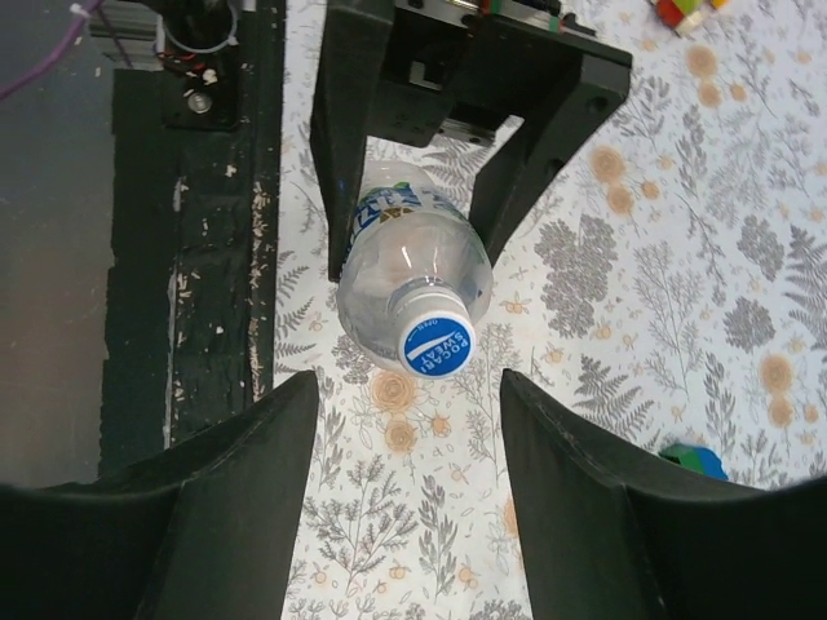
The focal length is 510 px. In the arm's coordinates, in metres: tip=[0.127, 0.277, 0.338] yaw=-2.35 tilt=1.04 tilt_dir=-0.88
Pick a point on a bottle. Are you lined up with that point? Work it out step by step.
Bottle: at (418, 280)
Spot straight below the gripper: (352, 393)
Gap right in the image ≈ 0.011 m
Gap up in the image ≈ 0.040 m
Image right, in the arm's axes = (cos(yaw), sin(yaw)) = (cos(-2.35), sin(-2.35)) = (-0.703, -0.711)
Image up, in the arm's axes = (-sin(yaw), cos(yaw)) = (0.711, -0.703)
Move = gap right × image right + gap up × image up = 0.011 × (-0.703, -0.711) + 0.040 × (0.711, -0.703) = (0.021, -0.036) m
New position = tip + move = (0.127, 0.277) + (0.021, -0.036) = (0.148, 0.241) m
Length of the move = √(0.021² + (-0.036)²) = 0.042 m
Lined up (within 0.02 m)? 0.042 ≥ 0.02, so no
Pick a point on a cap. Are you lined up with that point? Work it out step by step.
Cap: at (434, 328)
Spot straight below the gripper: (352, 393)
Gap right in the image ≈ 0.014 m
Gap up in the image ≈ 0.019 m
Image right, in the arm's axes = (cos(yaw), sin(yaw)) = (cos(-2.35), sin(-2.35)) = (-0.703, -0.711)
Image up, in the arm's axes = (-sin(yaw), cos(yaw)) = (0.711, -0.703)
Move = gap right × image right + gap up × image up = 0.014 × (-0.703, -0.711) + 0.019 × (0.711, -0.703) = (0.004, -0.023) m
New position = tip + move = (0.127, 0.277) + (0.004, -0.023) = (0.131, 0.254) m
Length of the move = √(0.004² + (-0.023)²) = 0.023 m
Lined up (within 0.02 m)? 0.023 ≥ 0.02, so no
